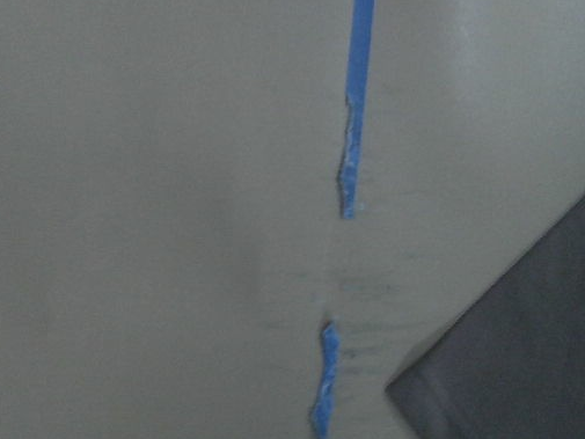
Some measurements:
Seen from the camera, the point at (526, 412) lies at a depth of 25.4 cm.
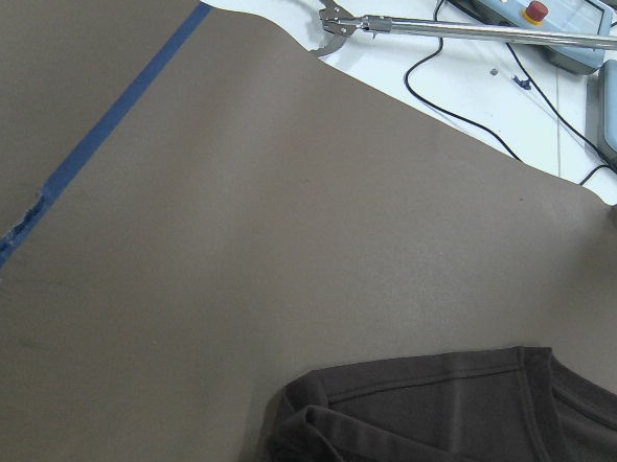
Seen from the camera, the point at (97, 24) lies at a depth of 32.3 cm.
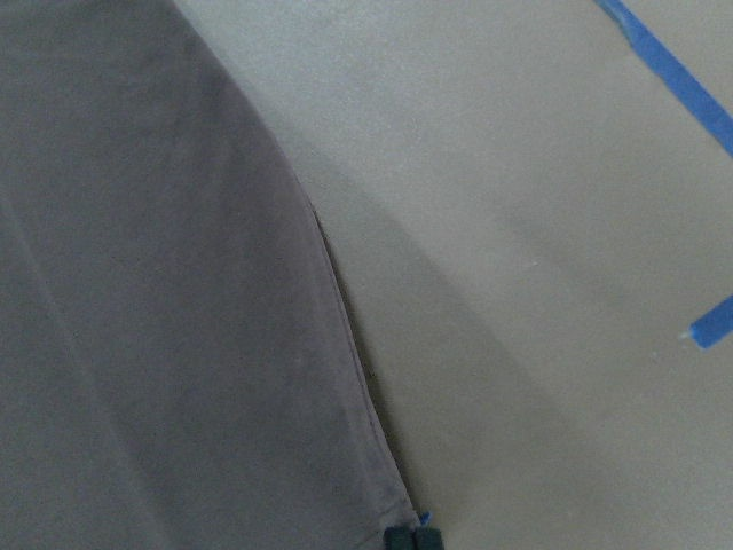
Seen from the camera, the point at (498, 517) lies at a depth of 19.3 cm.
